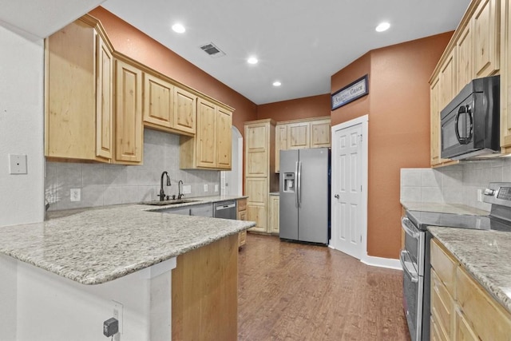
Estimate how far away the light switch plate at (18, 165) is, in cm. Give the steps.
Endpoints: (18, 154), (18, 174)
Physical size ≈ 11.7 cm
Apparent size = 174 − 154 = 20 px
Focal length ≈ 240 px
Distance = focal length × physical size / apparent size = 240 × 11.7 / 20 = 140.4 cm
